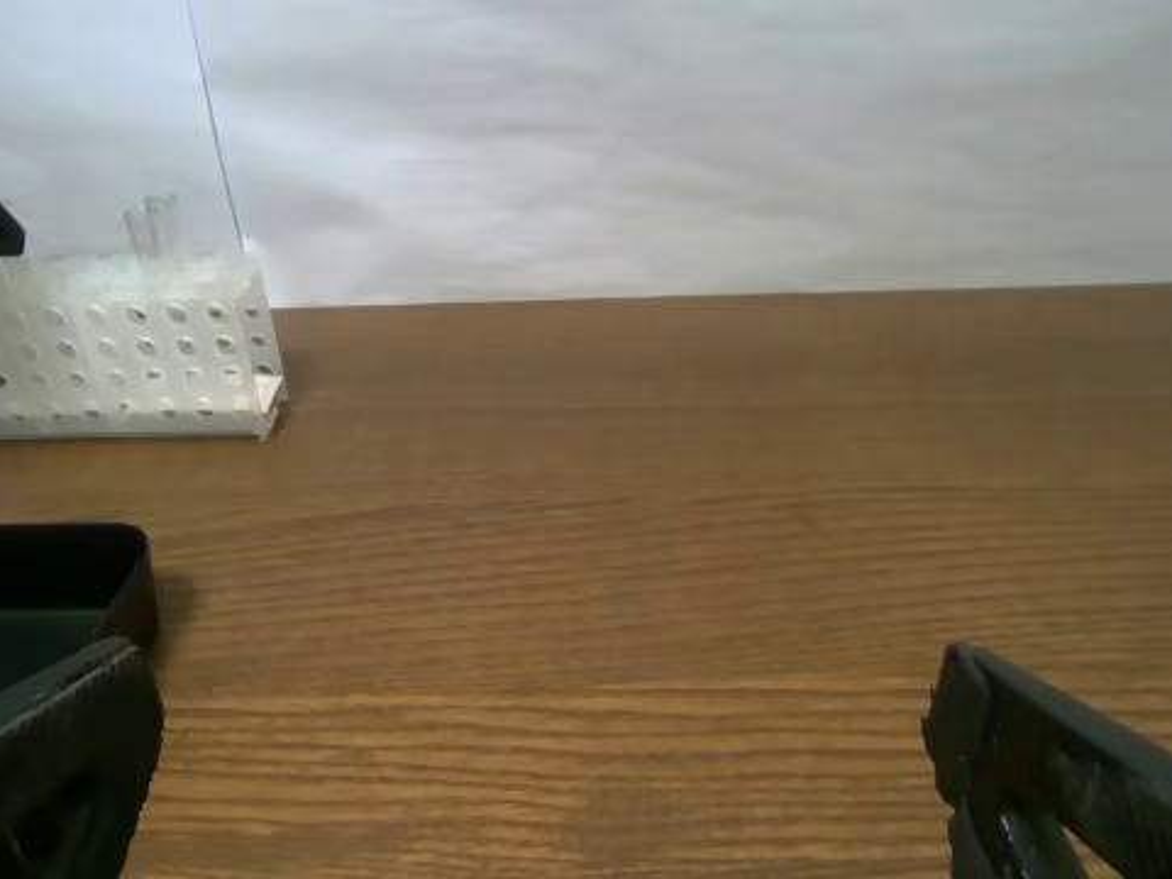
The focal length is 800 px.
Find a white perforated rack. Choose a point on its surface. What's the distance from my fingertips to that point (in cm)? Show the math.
Where the fingertips would meet: pixel (548, 684), depth ≈ 9.8 cm
White perforated rack: pixel (118, 345), depth ≈ 43.4 cm
Ahead = object depth - fingertip depth = 43.4 - 9.8 = 33.6 cm
Right of the fingertips ≈ -23.3 cm
Down from the fingertips ≈ -8.5 cm
Total distance = sqrt(ahead^2 + right^2 + down^2) = sqrt(33.6^2 + (-23.3)^2 + (-8.5)^2) = 41.8 cm
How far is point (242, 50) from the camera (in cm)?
52.8
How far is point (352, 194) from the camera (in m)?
0.579
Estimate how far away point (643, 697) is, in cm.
30.3
